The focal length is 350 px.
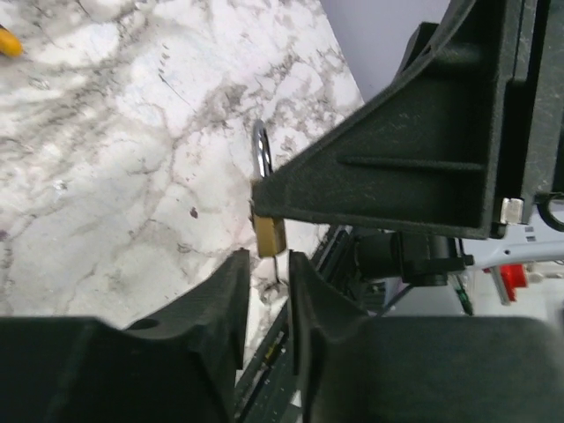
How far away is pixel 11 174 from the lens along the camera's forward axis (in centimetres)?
20.5

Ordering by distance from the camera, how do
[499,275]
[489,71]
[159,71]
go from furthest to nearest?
1. [499,275]
2. [159,71]
3. [489,71]

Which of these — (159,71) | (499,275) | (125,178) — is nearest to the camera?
(125,178)

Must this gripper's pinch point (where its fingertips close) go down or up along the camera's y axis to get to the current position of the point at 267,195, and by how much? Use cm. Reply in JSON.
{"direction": "up", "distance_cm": 2.6}

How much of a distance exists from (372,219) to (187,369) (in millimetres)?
81

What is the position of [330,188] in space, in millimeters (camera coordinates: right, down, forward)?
(16, -10, 127)

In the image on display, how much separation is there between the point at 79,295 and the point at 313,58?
450 mm

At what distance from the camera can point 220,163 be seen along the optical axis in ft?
1.106

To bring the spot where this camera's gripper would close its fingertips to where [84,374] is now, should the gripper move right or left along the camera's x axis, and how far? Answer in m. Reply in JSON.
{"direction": "left", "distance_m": 0.017}

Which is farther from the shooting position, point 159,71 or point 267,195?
point 159,71

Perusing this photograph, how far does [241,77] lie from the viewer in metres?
0.384

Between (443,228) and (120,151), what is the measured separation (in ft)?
0.774

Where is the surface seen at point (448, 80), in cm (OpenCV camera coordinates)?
(5.8, -4.8, 12.1)

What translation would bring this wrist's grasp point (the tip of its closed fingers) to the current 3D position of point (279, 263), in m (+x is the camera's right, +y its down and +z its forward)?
(0.001, 0.033, 0.230)

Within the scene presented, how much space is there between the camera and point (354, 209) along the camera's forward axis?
12.6 centimetres

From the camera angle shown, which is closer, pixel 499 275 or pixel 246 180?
pixel 246 180

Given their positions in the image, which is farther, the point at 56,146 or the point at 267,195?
the point at 56,146

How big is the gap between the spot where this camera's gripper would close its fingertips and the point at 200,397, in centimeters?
7.4

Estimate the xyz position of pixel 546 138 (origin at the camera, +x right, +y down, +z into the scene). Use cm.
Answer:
(8.7, -2.6, 11.3)

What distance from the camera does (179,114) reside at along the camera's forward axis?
1.016ft

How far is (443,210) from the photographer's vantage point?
0.406 ft

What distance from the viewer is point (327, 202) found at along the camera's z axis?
127 mm

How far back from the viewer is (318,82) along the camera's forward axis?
51.8 cm

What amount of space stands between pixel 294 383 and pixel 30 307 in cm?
25.8

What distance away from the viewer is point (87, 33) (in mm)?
257

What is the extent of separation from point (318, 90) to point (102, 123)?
1.117 feet

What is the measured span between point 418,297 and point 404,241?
0.280 metres
